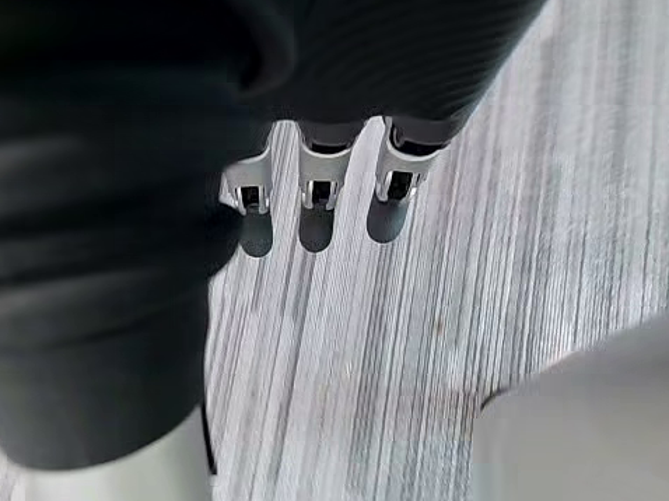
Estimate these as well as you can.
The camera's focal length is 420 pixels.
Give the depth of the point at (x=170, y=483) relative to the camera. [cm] 6.1 cm
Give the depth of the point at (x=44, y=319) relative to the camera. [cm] 4.6 cm
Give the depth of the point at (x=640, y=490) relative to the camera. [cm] 26.4 cm
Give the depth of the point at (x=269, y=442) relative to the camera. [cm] 56.2 cm
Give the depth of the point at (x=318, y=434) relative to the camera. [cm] 54.7 cm
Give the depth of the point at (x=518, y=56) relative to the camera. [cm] 59.0 cm
